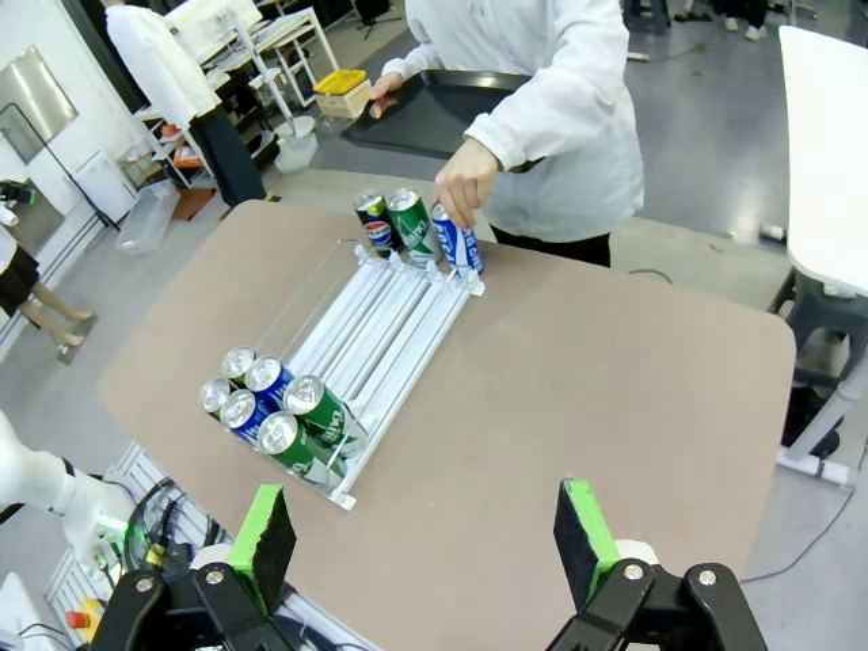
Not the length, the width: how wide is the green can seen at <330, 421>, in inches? My estimate is 2.0 in.
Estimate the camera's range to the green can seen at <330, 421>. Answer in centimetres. The depth is 55.9 cm.
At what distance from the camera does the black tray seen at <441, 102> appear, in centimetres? About 82.0 cm from the camera.
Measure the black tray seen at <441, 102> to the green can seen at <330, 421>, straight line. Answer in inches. I get 23.5 in.
